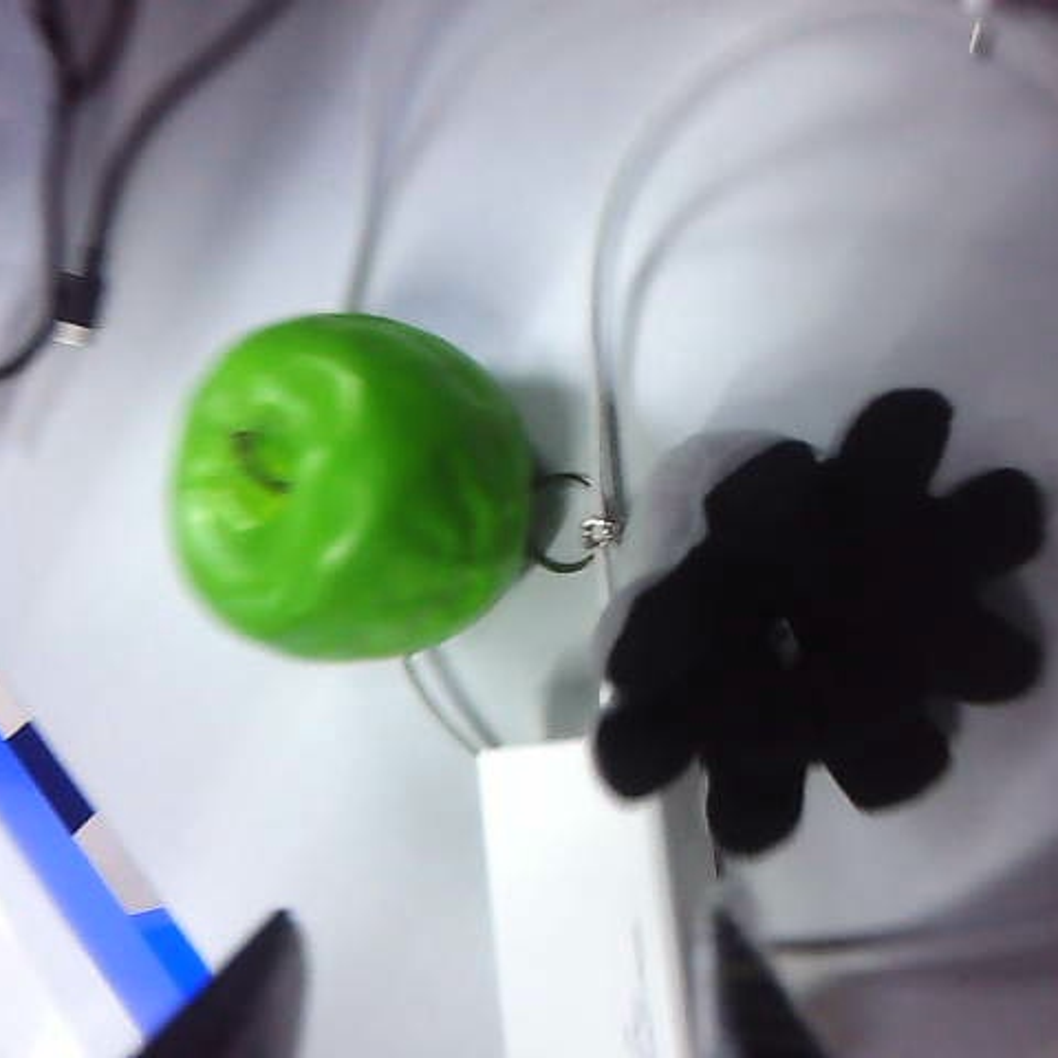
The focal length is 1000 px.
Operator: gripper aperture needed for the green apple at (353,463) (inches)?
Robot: ~3.0 inches
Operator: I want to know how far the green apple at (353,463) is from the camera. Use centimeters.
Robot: ~19.5 centimeters
